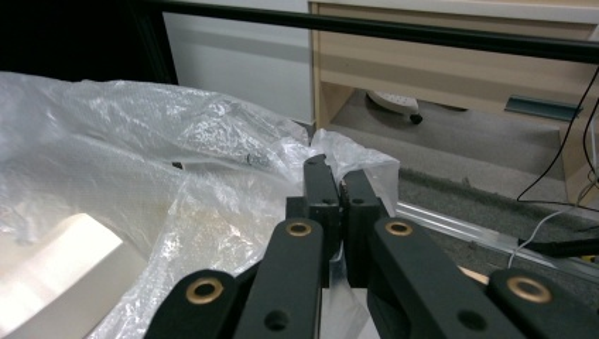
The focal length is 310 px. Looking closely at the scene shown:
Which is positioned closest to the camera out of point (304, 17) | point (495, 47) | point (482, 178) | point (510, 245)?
point (495, 47)

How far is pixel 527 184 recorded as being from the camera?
1324 millimetres

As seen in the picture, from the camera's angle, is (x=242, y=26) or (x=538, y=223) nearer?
(x=538, y=223)

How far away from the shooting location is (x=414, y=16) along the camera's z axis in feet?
3.65

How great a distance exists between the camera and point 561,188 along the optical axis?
129.6 cm

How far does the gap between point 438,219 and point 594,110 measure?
0.61 metres

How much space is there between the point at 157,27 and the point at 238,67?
1.338 feet

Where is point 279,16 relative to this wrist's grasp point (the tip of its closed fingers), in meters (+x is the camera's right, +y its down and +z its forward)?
(-0.072, -0.487, 0.850)

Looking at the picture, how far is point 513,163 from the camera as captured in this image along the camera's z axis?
1.43 m

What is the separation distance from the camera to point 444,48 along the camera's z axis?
44.64 inches

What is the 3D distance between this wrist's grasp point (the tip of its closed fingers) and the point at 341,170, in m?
0.009

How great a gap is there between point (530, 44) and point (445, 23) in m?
0.44

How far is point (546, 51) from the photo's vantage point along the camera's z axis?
69.5 cm

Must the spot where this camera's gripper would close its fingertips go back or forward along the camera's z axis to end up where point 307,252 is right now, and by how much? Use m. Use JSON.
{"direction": "back", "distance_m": 0.047}

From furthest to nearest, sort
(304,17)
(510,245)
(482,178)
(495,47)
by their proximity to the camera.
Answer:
(482,178) > (510,245) > (304,17) > (495,47)

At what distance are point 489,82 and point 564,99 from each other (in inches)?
9.33

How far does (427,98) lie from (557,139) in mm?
834

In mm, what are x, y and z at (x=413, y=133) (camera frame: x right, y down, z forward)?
(613, -191, 1647)

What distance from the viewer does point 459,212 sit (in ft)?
4.07

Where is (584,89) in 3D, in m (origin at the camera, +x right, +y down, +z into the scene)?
(0.940, -0.262, 1.006)

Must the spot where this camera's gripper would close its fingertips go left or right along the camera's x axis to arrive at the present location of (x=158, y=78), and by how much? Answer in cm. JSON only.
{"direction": "left", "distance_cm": 68.8}

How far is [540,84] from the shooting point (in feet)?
3.45

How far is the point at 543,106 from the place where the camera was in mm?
1089

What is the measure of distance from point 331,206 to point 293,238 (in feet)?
0.06

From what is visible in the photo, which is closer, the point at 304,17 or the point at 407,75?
the point at 304,17

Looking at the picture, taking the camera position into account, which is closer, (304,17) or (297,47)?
(304,17)

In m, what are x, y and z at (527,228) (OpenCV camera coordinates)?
(0.871, 0.225, 1.160)
